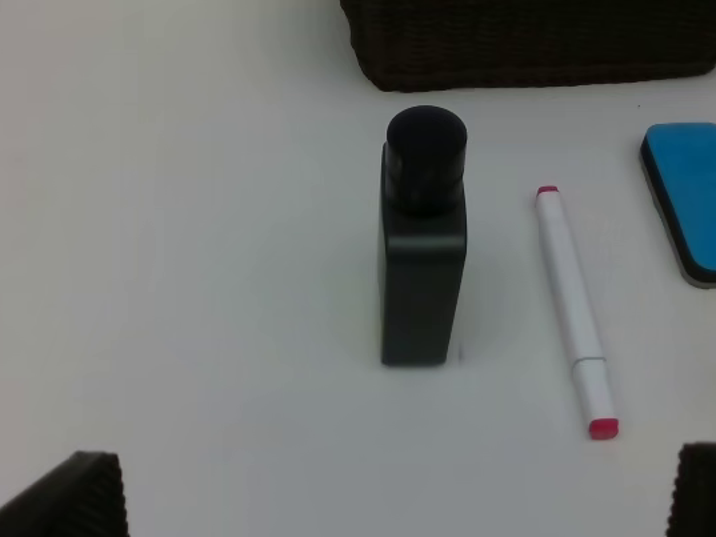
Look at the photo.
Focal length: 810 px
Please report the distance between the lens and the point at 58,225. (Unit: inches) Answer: 18 inches
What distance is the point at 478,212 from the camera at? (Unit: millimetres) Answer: 474 millimetres
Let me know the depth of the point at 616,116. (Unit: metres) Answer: 0.52 metres
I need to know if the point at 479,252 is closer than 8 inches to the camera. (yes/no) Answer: No
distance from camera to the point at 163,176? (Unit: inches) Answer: 19 inches
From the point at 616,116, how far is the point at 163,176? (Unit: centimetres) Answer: 29 centimetres
